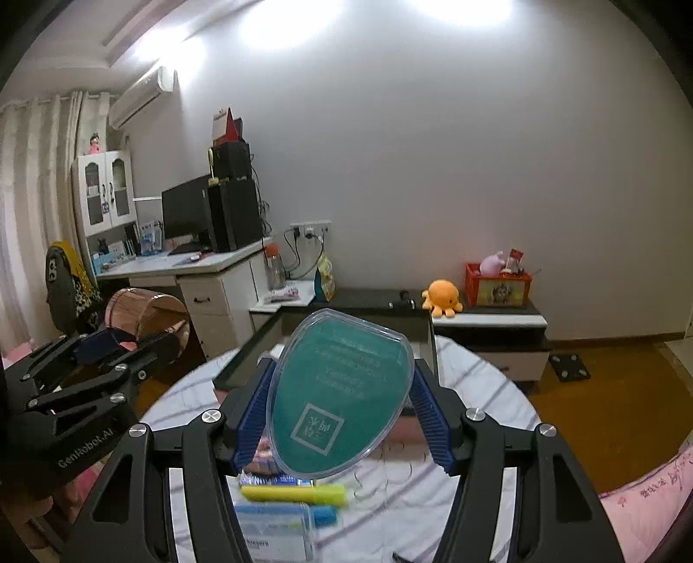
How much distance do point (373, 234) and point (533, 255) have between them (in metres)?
0.919

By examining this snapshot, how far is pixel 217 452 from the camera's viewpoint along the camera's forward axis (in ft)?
0.200

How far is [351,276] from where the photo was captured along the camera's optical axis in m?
1.516

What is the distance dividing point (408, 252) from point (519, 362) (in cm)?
80.4

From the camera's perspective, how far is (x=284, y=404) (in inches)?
3.72

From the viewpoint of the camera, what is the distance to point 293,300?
1.327 meters

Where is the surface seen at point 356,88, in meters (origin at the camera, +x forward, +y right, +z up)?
(1.084, 0.083, 1.094)

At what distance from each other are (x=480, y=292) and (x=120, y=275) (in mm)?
2122

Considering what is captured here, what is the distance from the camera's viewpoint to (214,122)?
1.103 m

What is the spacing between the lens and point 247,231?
4.425ft

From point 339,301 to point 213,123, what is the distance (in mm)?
1219

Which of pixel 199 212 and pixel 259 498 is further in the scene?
pixel 199 212

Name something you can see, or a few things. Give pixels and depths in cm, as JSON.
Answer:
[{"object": "green case", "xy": [340, 390], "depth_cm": 9.6}]

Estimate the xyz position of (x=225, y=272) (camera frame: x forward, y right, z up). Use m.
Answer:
(1.134, -0.527, 0.114)

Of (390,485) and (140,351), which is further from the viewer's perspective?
(390,485)

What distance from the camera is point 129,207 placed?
1.723 metres

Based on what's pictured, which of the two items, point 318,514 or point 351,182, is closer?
point 318,514

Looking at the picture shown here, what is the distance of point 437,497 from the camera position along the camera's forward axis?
0.188m
